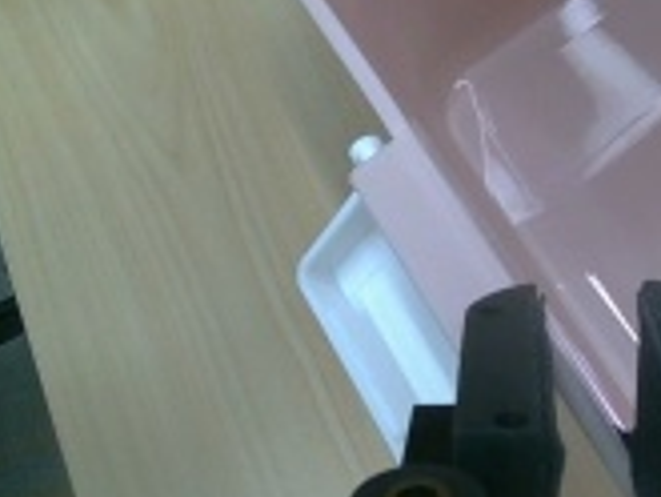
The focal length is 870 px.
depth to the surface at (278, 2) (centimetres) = 31.2
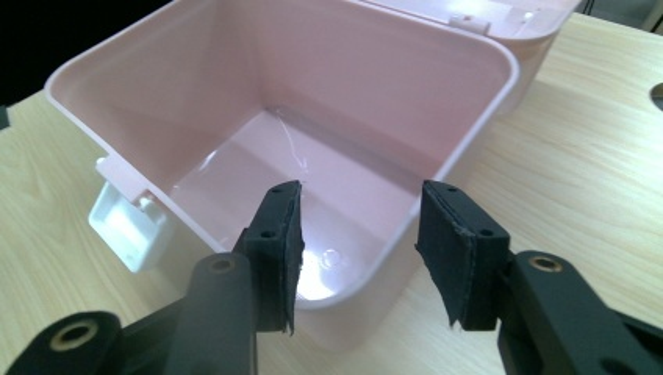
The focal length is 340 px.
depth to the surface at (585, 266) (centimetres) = 22.5
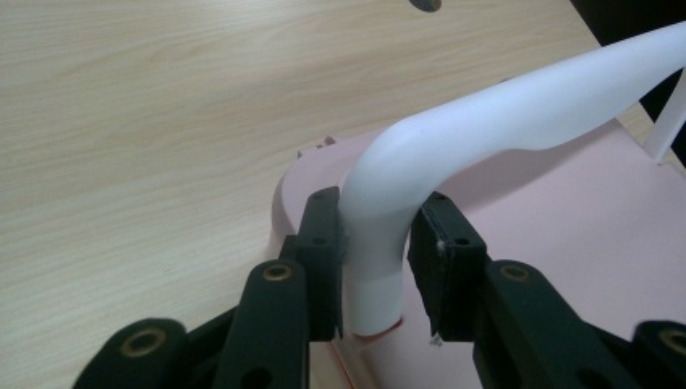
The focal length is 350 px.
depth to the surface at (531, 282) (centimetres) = 6.9
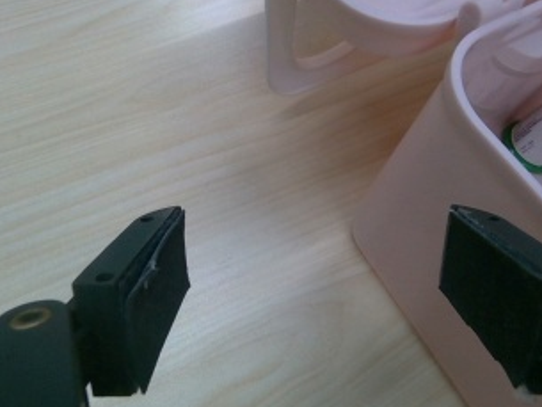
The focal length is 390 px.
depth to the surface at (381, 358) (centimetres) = 19.6
